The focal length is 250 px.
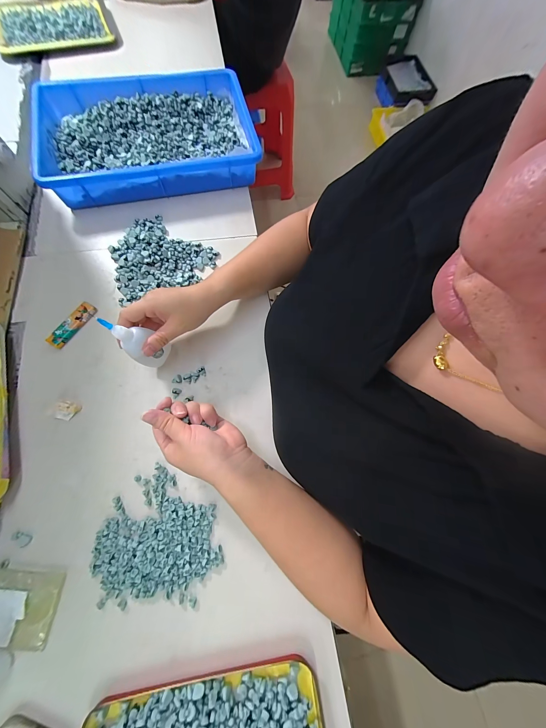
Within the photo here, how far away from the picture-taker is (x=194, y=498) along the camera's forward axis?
0.323 metres

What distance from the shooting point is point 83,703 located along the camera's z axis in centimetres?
25.6

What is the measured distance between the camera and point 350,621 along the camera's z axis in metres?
0.248

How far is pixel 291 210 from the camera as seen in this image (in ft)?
5.355

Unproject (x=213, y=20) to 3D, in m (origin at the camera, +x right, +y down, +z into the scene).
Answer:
(-0.167, -0.962, 0.692)

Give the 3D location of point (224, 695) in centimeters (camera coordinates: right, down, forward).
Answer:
(-5.2, 35.2, 26.2)

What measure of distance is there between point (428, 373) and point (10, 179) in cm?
66.9

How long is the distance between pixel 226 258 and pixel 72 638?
0.540m

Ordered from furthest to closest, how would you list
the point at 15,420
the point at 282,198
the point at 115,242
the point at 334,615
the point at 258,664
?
the point at 282,198, the point at 115,242, the point at 15,420, the point at 258,664, the point at 334,615

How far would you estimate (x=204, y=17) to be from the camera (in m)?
0.682

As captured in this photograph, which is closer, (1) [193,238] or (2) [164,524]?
(2) [164,524]

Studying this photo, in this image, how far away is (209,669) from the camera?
0.901 ft

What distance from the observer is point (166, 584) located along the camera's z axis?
290 millimetres

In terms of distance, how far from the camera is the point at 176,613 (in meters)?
0.289

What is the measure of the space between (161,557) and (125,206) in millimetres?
559

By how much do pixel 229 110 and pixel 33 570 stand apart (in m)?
0.813

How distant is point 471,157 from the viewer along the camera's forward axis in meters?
0.159

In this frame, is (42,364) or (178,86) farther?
(178,86)

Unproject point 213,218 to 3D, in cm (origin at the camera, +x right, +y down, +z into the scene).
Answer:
(-11.1, -27.0, 45.9)

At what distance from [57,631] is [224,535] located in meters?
0.199

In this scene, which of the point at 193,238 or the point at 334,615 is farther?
the point at 193,238

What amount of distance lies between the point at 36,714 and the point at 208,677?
0.178 meters

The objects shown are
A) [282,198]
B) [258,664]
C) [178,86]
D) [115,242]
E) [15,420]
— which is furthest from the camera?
[282,198]
